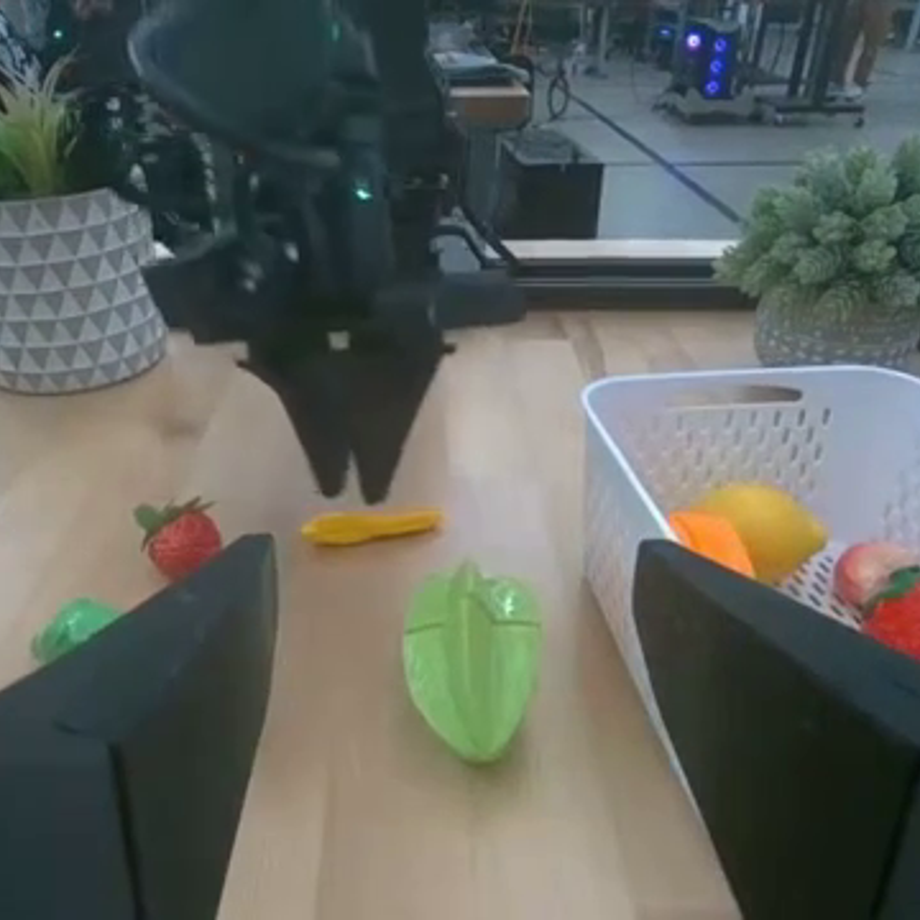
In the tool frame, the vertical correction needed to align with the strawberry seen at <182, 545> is 11 cm down.
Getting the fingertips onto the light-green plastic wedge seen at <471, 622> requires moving 2 cm right, 10 cm down and 16 cm forward.
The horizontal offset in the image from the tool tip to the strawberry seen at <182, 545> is 10 cm left.
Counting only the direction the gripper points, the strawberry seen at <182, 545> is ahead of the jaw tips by 23 cm.
